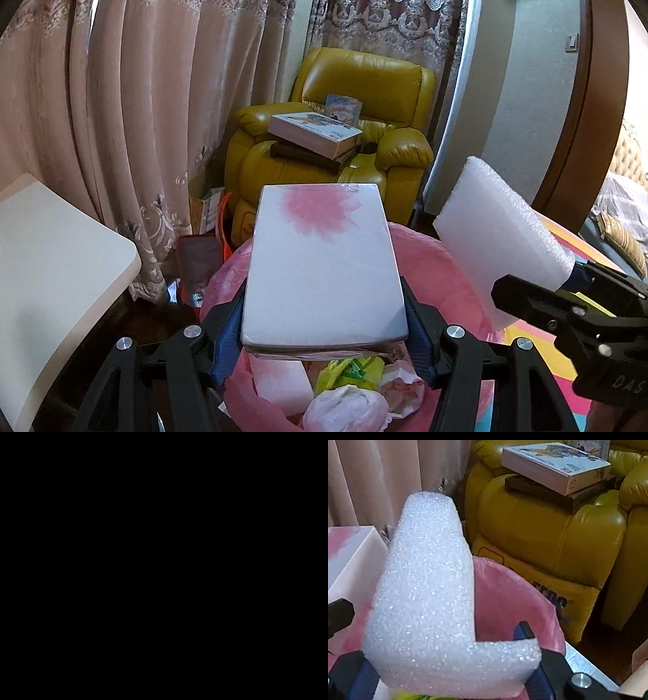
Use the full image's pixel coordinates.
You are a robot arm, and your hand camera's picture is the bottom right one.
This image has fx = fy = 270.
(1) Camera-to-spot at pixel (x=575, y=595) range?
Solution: 898 millimetres
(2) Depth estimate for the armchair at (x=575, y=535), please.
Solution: 860 millimetres
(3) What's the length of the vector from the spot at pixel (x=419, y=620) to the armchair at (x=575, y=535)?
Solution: 836 millimetres
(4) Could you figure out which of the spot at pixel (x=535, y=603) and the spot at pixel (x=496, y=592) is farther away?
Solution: the spot at pixel (x=496, y=592)
